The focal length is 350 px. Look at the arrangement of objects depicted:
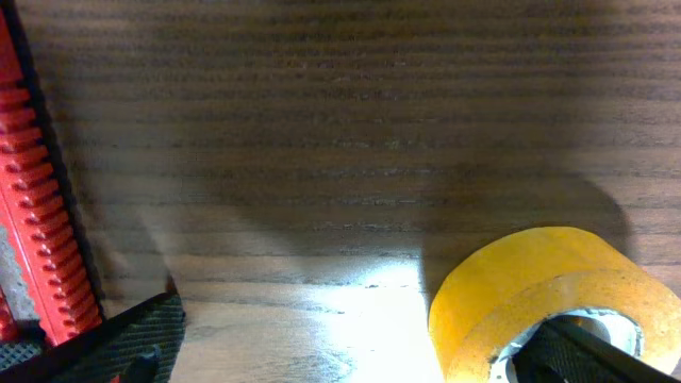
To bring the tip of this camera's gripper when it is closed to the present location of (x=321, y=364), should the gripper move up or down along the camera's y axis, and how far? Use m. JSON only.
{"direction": "down", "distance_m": 0.019}

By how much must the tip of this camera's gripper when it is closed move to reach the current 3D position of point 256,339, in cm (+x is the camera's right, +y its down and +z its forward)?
(-2.5, 1.0, 0.6)

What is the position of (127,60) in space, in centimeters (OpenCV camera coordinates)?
(-4.6, -2.8, 7.3)

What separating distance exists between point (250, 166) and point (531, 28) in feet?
0.22

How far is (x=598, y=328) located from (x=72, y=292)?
0.410 feet

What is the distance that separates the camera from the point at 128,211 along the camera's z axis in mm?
86

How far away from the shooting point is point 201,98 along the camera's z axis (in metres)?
0.08

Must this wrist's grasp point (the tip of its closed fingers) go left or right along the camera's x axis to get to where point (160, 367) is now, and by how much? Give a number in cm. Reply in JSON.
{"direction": "left", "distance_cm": 4.7}

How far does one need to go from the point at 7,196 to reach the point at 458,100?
9.9cm

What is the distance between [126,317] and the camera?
0.08 meters

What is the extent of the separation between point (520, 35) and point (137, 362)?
0.12 metres

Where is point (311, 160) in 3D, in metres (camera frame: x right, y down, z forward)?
(-0.008, -0.008, 0.081)

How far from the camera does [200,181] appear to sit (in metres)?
0.08

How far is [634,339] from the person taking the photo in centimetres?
7.7

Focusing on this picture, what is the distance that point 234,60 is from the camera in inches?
2.88

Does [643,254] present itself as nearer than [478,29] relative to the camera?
No

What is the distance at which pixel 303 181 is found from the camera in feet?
0.27

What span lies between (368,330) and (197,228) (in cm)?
5.5

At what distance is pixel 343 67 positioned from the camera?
7.4cm

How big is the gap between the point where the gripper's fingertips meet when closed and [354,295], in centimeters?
0.7

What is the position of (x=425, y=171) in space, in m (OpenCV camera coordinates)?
(0.019, -0.005, 0.082)

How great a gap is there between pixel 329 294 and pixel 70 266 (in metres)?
0.07

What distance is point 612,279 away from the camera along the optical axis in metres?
0.07
